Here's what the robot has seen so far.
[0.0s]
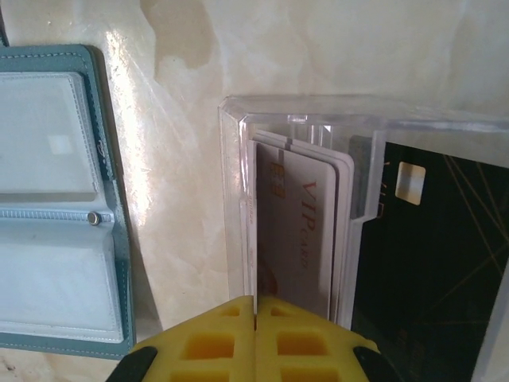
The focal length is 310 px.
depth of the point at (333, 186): 7.8 centimeters
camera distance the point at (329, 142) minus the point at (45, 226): -3.0 centimeters
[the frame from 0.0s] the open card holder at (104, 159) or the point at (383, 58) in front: the point at (383, 58)
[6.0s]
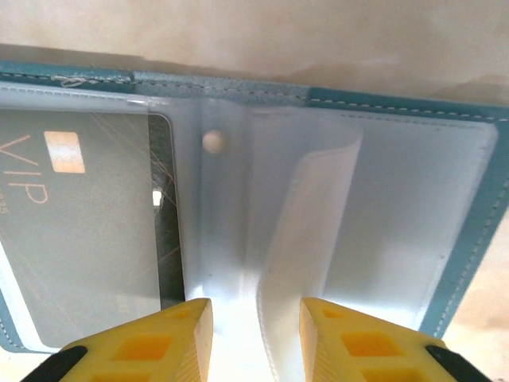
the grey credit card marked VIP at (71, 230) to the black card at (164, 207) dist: 3.1 centimeters
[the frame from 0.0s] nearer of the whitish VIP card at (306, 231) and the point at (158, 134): the whitish VIP card at (306, 231)
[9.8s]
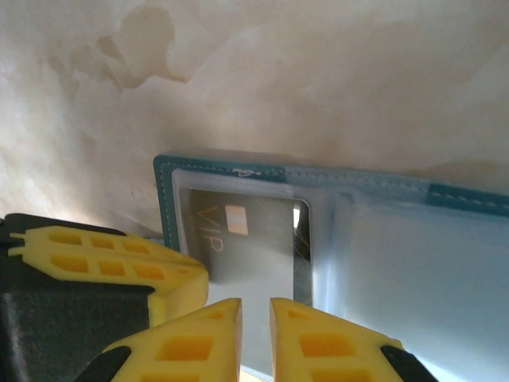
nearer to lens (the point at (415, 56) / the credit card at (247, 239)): the point at (415, 56)
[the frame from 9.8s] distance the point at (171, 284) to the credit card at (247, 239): 3.1 centimeters
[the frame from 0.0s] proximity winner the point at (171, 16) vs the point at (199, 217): the point at (171, 16)
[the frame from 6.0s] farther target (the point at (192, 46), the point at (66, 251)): the point at (66, 251)
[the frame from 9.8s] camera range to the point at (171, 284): 10.0 centimeters
